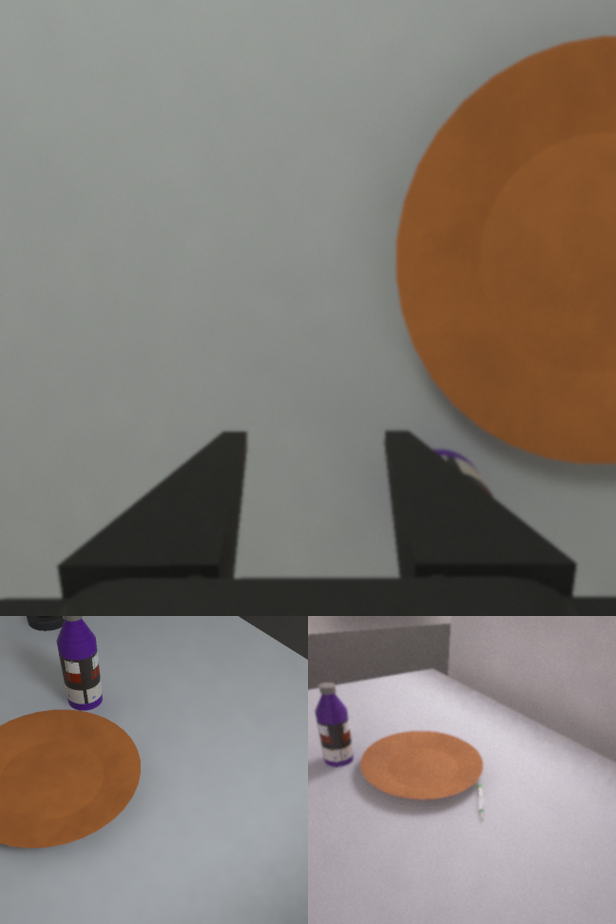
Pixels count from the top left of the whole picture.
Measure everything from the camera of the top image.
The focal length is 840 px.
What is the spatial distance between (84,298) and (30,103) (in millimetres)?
128

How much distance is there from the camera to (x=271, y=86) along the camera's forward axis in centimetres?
53.2

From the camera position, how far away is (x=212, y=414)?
0.562 m

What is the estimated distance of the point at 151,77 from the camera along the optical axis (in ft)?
1.740

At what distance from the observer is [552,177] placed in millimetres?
537

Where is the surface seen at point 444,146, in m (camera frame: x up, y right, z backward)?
(0.100, 0.084, -0.518)

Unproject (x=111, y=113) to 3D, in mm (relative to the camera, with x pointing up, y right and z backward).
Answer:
(123, -124, -533)

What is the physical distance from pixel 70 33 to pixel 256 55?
11.6 cm

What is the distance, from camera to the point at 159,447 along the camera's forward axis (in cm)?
56.5

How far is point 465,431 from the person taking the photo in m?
0.565

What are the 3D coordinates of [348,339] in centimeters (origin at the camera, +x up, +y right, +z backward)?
(-2.1, 2.7, -55.6)

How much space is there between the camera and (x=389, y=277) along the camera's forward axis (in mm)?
550

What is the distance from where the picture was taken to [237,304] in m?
0.552

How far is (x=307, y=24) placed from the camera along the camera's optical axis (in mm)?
526
